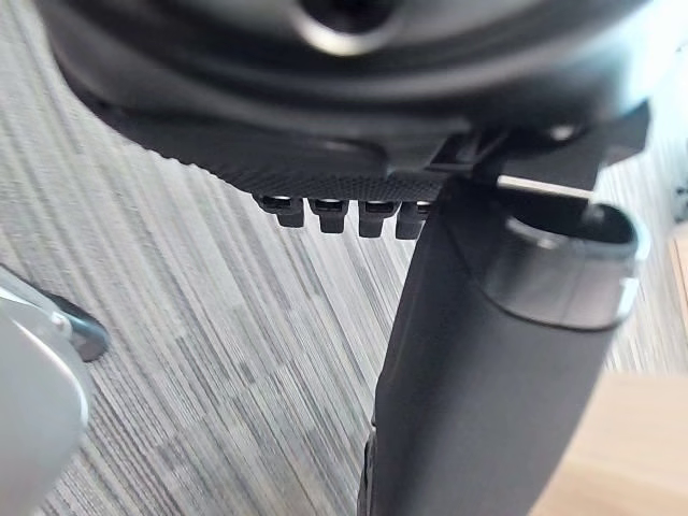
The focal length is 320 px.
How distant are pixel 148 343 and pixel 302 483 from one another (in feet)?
1.306

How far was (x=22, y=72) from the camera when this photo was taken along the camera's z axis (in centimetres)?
44.8

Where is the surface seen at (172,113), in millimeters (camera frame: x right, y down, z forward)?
(-28, -24, 48)

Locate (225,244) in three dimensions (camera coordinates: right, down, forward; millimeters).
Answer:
(-247, -54, 593)

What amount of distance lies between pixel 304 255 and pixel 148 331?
0.307 m

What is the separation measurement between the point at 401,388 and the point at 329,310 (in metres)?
0.652

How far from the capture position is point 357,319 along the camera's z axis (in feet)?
2.444

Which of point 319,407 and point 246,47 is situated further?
point 319,407

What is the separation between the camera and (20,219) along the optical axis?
44.2 centimetres

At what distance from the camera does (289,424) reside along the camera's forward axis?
63.4cm

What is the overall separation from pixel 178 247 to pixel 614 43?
0.614 metres

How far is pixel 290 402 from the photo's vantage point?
639 mm

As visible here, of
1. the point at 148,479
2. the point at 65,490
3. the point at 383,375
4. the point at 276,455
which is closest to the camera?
the point at 383,375

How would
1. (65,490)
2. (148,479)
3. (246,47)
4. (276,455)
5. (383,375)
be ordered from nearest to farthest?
1. (246,47)
2. (383,375)
3. (65,490)
4. (148,479)
5. (276,455)

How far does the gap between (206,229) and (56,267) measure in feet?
0.699

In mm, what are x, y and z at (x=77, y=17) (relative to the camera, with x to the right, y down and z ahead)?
(-35, -32, 39)

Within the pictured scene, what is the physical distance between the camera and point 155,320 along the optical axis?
524 mm

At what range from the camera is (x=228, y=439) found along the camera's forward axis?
570 millimetres

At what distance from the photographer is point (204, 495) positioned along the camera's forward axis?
54.3cm

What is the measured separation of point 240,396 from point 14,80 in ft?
1.942

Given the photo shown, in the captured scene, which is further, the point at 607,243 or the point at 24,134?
the point at 24,134

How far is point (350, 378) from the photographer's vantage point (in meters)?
0.721

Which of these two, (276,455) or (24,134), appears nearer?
(24,134)
